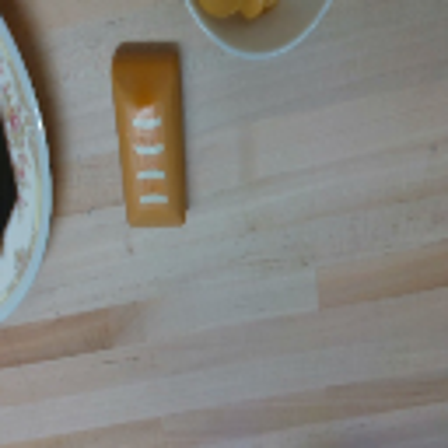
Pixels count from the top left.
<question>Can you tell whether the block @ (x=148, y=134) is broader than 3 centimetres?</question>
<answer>yes</answer>
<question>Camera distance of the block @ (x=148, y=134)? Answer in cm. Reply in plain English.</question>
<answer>Seen from the camera, the block @ (x=148, y=134) lies at a depth of 31.7 centimetres.</answer>
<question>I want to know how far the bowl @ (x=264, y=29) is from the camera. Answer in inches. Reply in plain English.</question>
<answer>From the viewpoint of this photo, the bowl @ (x=264, y=29) is 10.9 inches away.</answer>
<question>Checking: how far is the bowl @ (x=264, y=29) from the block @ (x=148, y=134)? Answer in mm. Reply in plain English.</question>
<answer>The direct distance between the bowl @ (x=264, y=29) and the block @ (x=148, y=134) works out to 100 millimetres.</answer>
